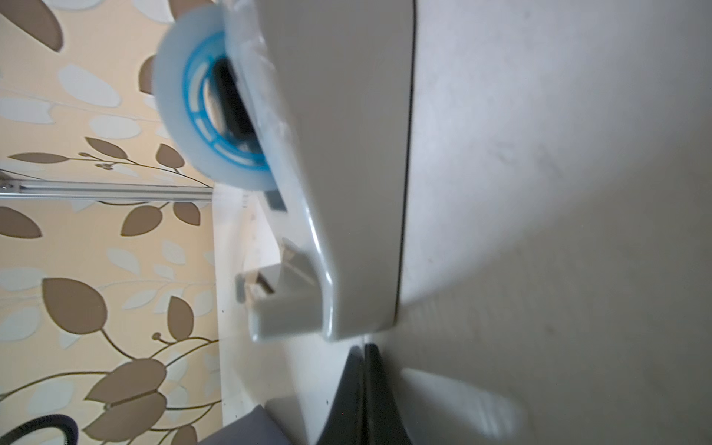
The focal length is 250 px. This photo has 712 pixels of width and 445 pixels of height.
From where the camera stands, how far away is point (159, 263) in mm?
677

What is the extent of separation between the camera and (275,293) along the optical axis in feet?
0.241

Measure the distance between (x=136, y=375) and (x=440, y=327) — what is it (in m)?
0.839

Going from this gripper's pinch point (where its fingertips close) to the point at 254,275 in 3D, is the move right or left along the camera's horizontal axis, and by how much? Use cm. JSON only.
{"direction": "left", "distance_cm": 4.0}

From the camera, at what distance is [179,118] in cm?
6.1

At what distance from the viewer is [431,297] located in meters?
0.074

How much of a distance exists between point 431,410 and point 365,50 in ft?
0.325

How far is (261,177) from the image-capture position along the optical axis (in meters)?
0.071

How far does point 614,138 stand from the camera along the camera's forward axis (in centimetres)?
4.2

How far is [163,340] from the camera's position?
0.637m

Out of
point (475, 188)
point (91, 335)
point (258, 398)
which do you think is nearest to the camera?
point (475, 188)

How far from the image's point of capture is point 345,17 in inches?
2.46

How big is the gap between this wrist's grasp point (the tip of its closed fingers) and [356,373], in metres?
0.017

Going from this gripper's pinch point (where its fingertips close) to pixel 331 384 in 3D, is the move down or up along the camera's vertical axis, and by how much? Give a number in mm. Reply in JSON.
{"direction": "down", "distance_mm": 32}

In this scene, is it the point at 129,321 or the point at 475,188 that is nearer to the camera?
the point at 475,188

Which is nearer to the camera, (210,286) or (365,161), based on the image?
(365,161)

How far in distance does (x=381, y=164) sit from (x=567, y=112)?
4.2 cm

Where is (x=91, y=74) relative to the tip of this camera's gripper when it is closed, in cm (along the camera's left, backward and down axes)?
(40.4, -27.3, -24.6)

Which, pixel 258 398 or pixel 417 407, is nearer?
pixel 417 407

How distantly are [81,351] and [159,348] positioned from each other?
14.0 cm

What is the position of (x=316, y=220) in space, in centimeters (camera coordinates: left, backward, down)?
(1.3, -6.6, 0.1)

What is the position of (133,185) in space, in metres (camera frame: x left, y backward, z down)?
(0.623, -0.666, -0.076)

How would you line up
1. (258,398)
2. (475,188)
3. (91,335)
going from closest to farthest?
1. (475,188)
2. (258,398)
3. (91,335)

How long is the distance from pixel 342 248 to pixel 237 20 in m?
0.056

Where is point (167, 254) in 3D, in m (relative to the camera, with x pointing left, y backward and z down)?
(0.551, -0.691, 0.099)

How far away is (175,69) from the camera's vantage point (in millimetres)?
61

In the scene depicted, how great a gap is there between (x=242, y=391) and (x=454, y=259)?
424 millimetres
